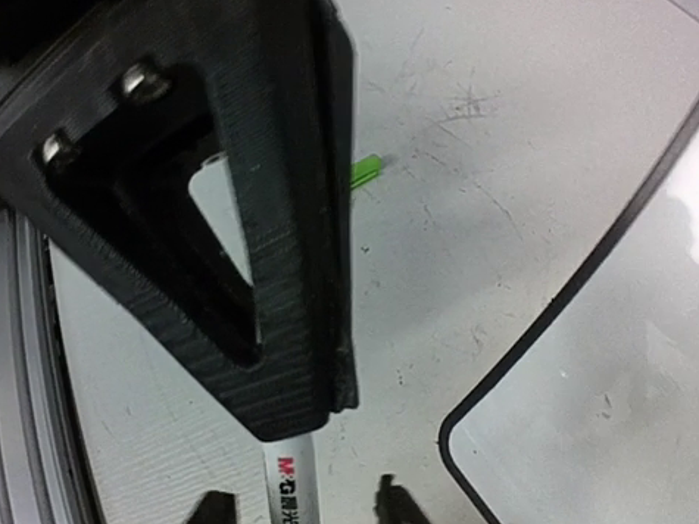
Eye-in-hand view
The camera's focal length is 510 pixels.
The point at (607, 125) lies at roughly 14.4 inches from the camera.
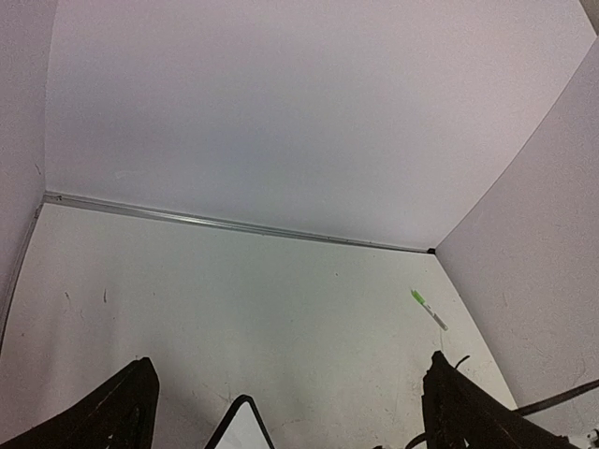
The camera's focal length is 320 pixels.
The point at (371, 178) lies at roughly 28.5 inches from the camera.
